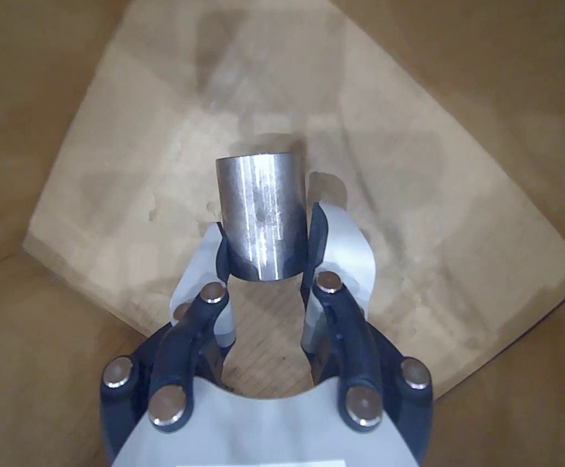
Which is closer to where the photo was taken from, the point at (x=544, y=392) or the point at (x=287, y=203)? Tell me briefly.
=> Should be the point at (x=287, y=203).
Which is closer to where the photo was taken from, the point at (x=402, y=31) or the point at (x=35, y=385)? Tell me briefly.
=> Should be the point at (x=402, y=31).
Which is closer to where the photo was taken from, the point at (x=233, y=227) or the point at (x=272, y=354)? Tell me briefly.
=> Should be the point at (x=233, y=227).
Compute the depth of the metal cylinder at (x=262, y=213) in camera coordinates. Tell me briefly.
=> Maybe 99 mm.
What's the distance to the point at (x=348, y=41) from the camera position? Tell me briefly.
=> Close to 110 mm.
